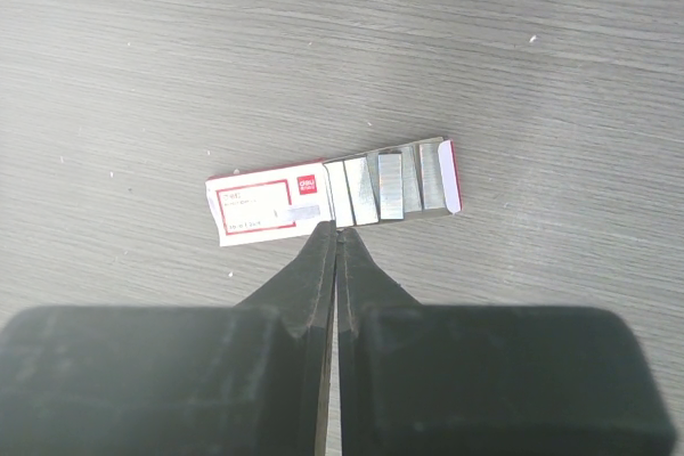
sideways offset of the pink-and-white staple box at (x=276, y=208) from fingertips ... left by 0.034 m
